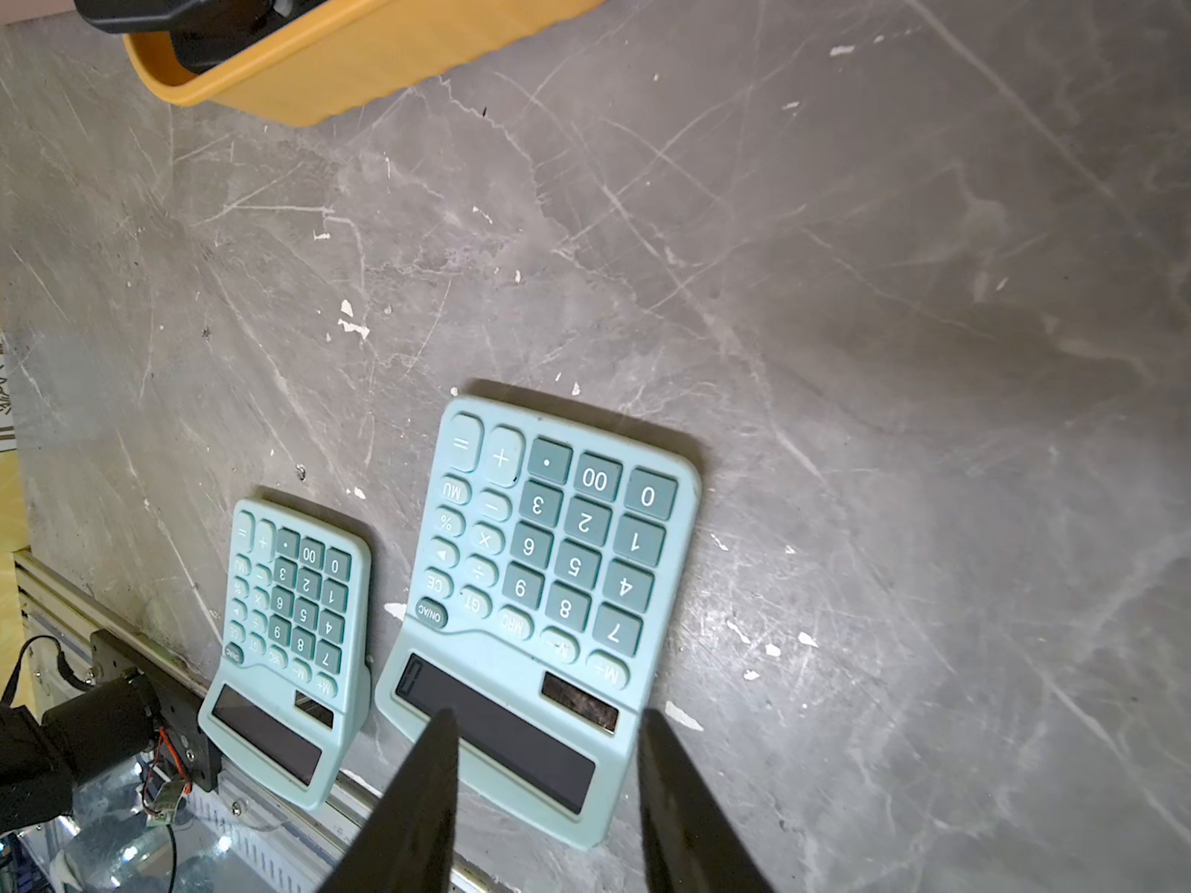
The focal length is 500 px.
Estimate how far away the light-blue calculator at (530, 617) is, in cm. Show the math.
Physical span ~ 14.9 cm
Edges: (485, 796), (580, 425)
Apparent span = sqrt((580 - 485)**2 + (796 - 425)**2) = 383 px
Distance = focal length * physical span / apparent span = 500 * 14.9 / 383 = 19.5 cm
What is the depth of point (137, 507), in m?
0.427
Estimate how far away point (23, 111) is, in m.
0.429
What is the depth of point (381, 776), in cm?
31.5
